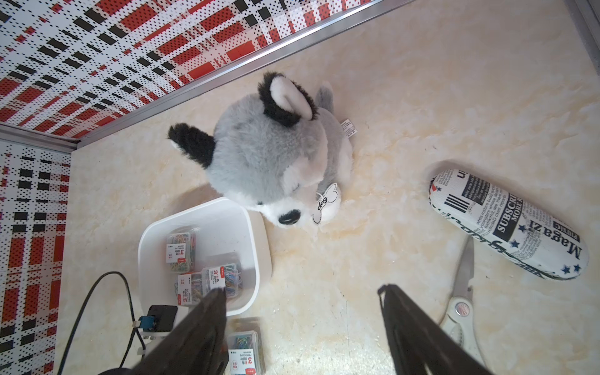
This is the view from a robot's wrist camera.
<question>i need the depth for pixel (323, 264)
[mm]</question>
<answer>Approximately 336 millimetres.</answer>
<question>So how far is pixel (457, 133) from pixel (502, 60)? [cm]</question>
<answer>Approximately 11.2 centimetres.</answer>
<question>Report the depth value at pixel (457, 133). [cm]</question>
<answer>Approximately 29.8 centimetres.</answer>
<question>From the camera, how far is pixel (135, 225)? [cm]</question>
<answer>Approximately 49.6 centimetres.</answer>
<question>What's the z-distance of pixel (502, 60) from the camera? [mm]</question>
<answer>Approximately 293 millimetres.</answer>
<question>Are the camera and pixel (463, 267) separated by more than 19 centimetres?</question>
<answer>Yes.</answer>
